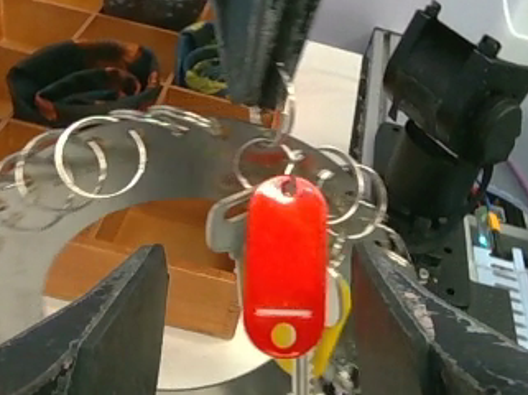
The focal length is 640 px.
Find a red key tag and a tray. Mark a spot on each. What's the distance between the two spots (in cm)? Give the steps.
Red key tag: pixel (283, 280), depth: about 16.5 cm
Tray: pixel (53, 17), depth: about 54.2 cm
Gap across the image: about 24.4 cm
Depth gap = 54.2 - 16.5 = 37.7 cm
Total distance = sqrt(gap across the image^2 + depth gap^2) = sqrt(24.4^2 + 37.7^2) = 44.9 cm
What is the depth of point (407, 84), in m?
0.412
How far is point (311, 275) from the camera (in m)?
0.166
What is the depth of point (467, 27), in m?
0.381
